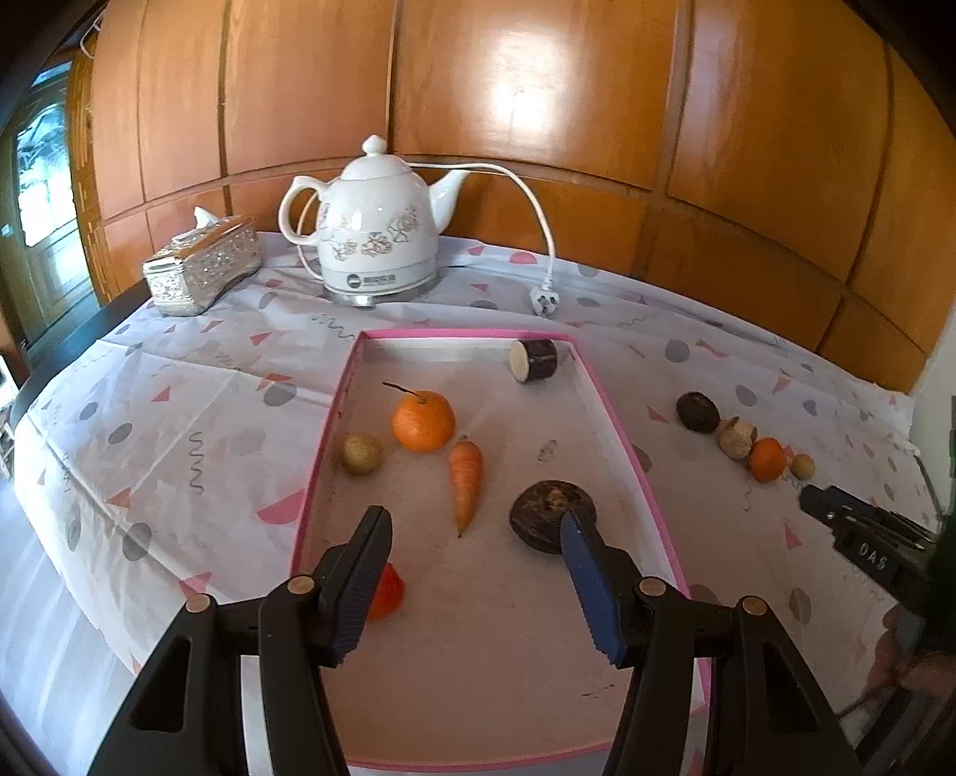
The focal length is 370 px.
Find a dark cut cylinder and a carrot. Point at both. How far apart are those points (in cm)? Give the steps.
Dark cut cylinder: pixel (534, 359), depth ≈ 27.5 cm
Carrot: pixel (468, 487), depth ≈ 20.5 cm
Gap across the image ≈ 9.7 cm
Depth gap = 27.5 - 20.5 = 7.0 cm
Straight-line distance = √(gap across the image² + depth gap²) = √(9.7² + 7.0²) = 12.0 cm
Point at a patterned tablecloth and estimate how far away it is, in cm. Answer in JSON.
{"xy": [178, 418], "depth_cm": 24.6}
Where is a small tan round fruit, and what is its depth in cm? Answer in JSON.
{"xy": [361, 453], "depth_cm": 20.8}
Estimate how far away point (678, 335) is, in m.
0.40
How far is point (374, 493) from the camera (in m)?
0.21
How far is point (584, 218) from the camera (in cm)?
43.5
